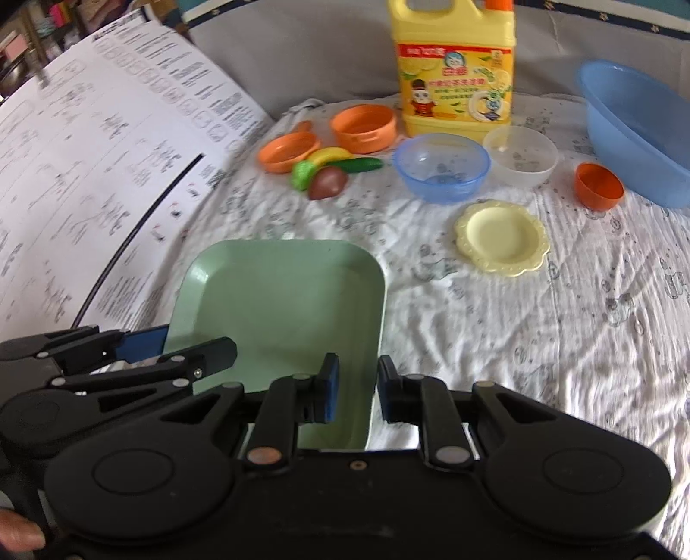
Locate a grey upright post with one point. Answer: I can't find the grey upright post in this picture.
